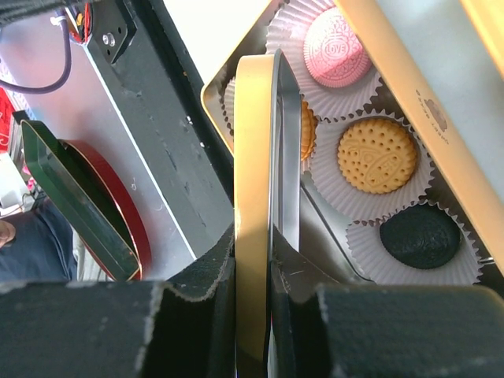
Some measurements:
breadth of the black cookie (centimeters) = 4.4
